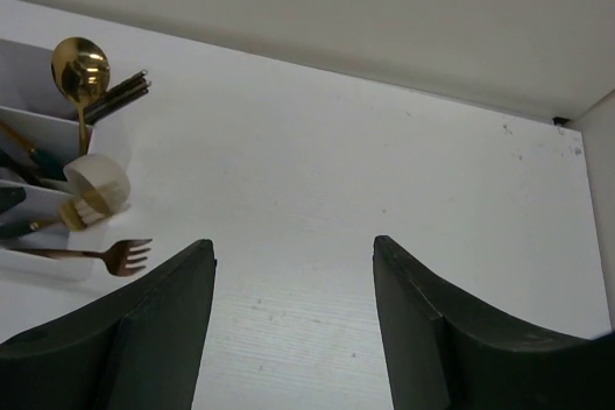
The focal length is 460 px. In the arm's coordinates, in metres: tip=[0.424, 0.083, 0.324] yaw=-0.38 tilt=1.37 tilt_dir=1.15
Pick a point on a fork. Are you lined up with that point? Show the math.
Fork: pixel (125, 257)
Where the gripper would land if it went straight down: (243, 367)
Error right in the picture ≈ -0.090 m
Error up in the picture ≈ 0.056 m
Picture right, in the arm's axes = (cos(yaw), sin(yaw)) = (cos(-0.38), sin(-0.38)) = (0.929, -0.371)
Picture up, in the arm's axes = (-sin(yaw), cos(yaw)) = (0.371, 0.929)
Move = error right · picture right + error up · picture up = -0.090 · (0.929, -0.371) + 0.056 · (0.371, 0.929) = (-0.063, 0.085) m
Goal = tip + move = (0.424, 0.083) + (-0.063, 0.085) = (0.361, 0.168) m
Length of the move = √((-0.063)² + 0.085²) = 0.106 m
Lined up (within 0.02 m)? 0.106 ≥ 0.02, so no
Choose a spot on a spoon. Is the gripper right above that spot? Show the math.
Spoon: pixel (80, 71)
Where the gripper would land if it went straight down: (243, 367)
Error right in the picture ≈ -0.130 m
Error up in the picture ≈ 0.170 m
Picture right, in the arm's axes = (cos(yaw), sin(yaw)) = (cos(-0.38), sin(-0.38)) = (0.929, -0.371)
Picture up, in the arm's axes = (-sin(yaw), cos(yaw)) = (0.371, 0.929)
Move = error right · picture right + error up · picture up = -0.130 · (0.929, -0.371) + 0.170 · (0.371, 0.929) = (-0.058, 0.206) m
Goal = tip + move = (0.424, 0.083) + (-0.058, 0.206) = (0.366, 0.289) m
Length of the move = √((-0.058)² + 0.206²) = 0.214 m
Lined up (within 0.02 m)? 0.214 ≥ 0.02, so no
